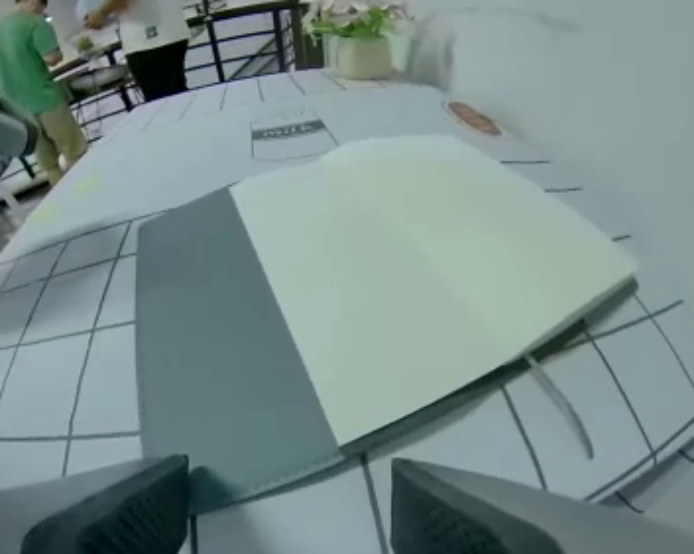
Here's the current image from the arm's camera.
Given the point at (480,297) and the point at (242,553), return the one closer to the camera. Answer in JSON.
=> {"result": "point at (242,553)"}
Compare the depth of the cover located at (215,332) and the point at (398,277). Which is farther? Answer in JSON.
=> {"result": "point at (398,277)"}
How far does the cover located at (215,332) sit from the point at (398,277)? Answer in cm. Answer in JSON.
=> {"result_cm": 10.3}
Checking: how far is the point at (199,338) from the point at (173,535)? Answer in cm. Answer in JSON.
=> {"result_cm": 9.5}
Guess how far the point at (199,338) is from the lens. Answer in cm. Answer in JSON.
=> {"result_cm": 13.7}
